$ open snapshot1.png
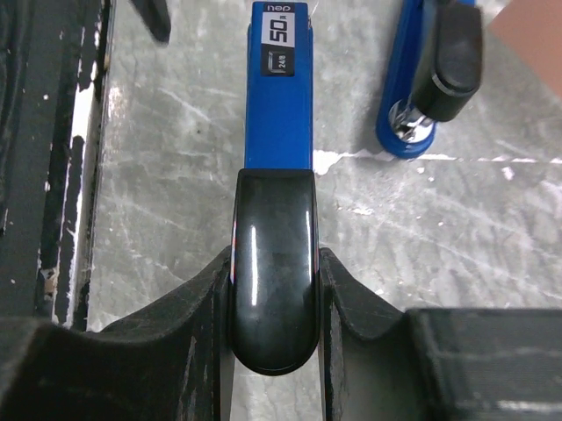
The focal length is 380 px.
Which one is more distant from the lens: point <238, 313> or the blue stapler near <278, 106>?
the blue stapler near <278, 106>
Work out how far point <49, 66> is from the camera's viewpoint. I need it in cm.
23.0 cm
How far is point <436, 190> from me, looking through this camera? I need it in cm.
23.6 cm
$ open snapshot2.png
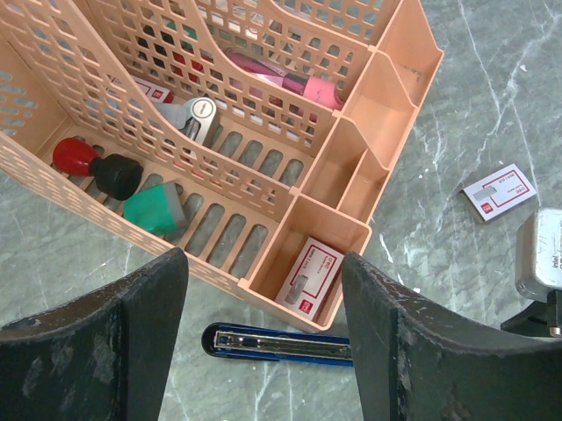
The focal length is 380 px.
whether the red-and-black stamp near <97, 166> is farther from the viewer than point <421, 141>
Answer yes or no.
no
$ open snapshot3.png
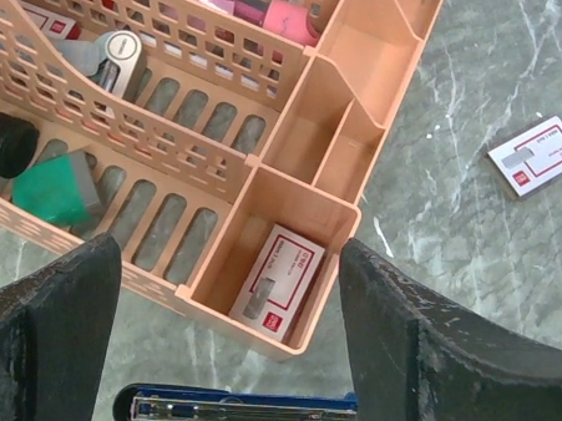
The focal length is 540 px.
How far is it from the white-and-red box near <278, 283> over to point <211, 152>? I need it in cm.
9.7 cm
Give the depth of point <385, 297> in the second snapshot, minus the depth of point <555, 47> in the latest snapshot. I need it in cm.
-35.4 cm
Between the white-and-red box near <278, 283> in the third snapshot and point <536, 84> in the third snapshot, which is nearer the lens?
the white-and-red box near <278, 283> in the third snapshot
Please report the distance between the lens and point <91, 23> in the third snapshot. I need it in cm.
38.9 cm
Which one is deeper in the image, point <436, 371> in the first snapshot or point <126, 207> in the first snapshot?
point <126, 207> in the first snapshot
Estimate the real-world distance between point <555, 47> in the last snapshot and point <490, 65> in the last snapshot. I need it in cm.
6.2 cm
